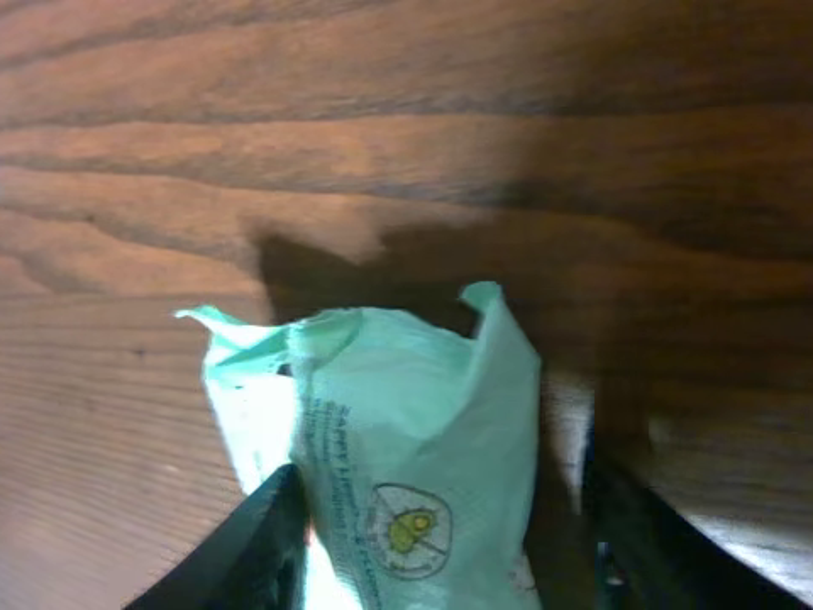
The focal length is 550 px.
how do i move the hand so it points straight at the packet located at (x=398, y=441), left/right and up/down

0.004 m to the left and 0.020 m up

